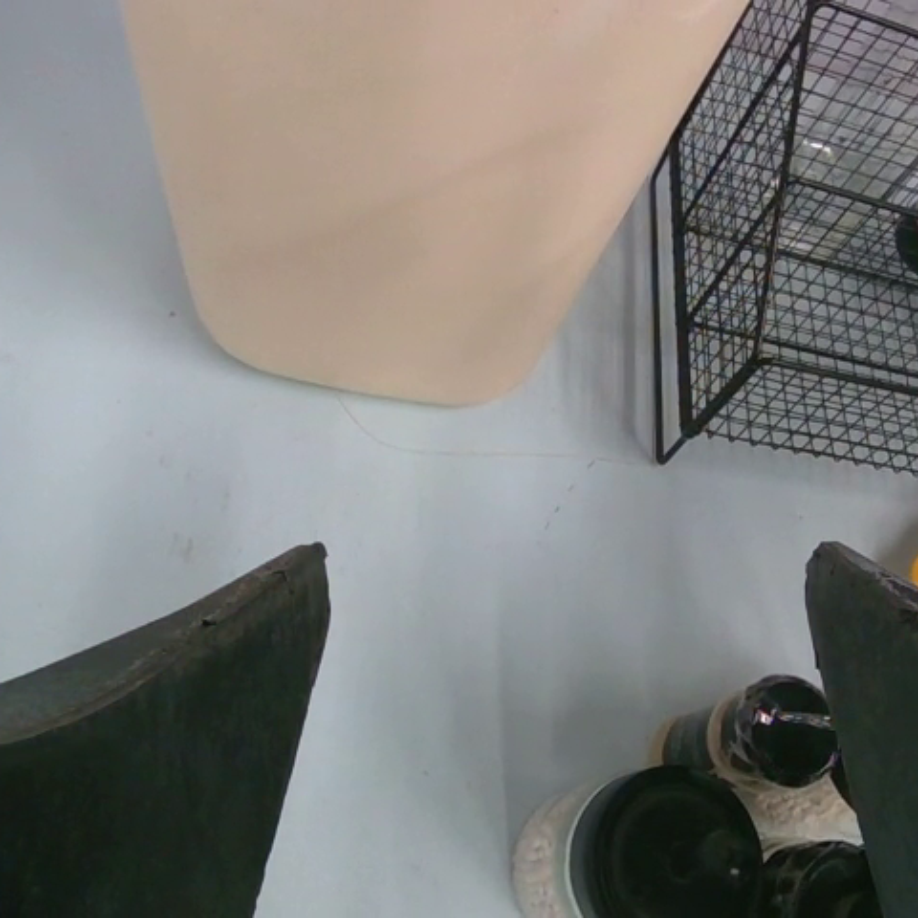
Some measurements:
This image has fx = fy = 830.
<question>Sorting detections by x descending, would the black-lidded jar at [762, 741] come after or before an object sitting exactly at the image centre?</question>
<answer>before</answer>
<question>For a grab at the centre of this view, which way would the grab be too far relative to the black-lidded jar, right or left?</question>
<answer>left</answer>
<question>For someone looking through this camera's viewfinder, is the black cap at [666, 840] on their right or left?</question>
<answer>right</answer>
